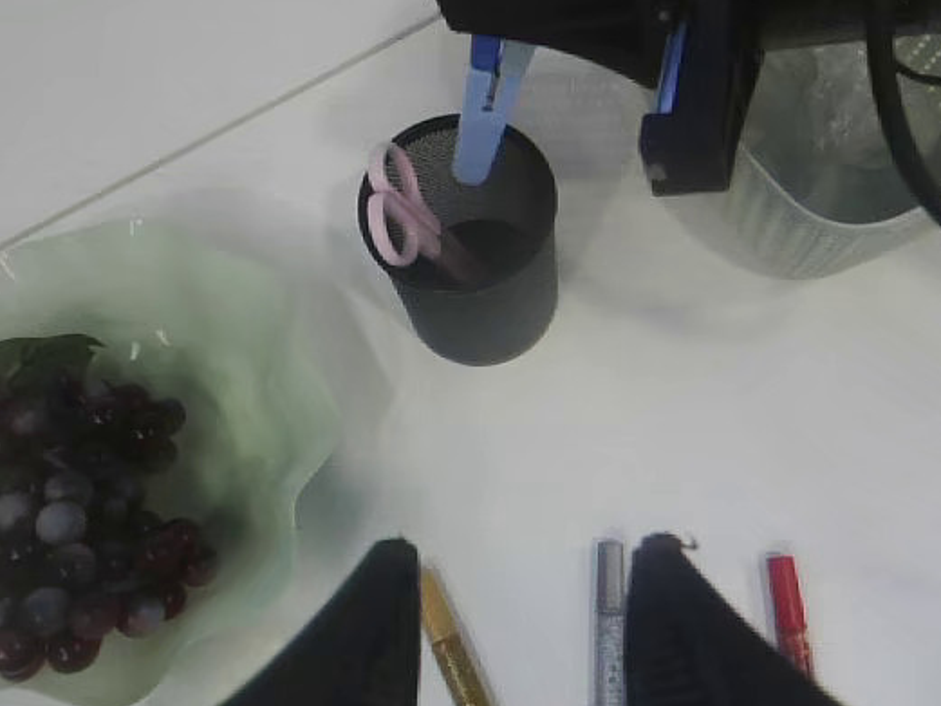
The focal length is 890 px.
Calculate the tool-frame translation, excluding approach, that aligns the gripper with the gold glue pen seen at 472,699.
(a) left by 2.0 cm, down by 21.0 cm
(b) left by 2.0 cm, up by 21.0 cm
a
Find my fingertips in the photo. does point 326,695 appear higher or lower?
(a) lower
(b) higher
a
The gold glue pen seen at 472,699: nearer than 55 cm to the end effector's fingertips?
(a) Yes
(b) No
a
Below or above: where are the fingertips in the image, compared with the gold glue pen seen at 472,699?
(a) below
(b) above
b
